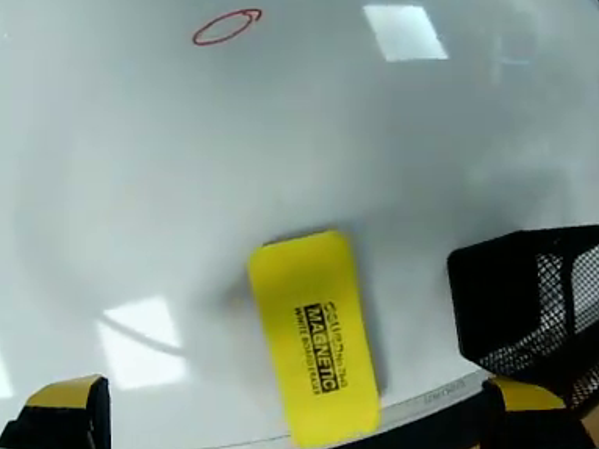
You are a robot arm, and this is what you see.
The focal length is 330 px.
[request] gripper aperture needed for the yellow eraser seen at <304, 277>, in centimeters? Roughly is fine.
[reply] 5
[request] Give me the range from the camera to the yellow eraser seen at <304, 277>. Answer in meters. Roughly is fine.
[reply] 0.15
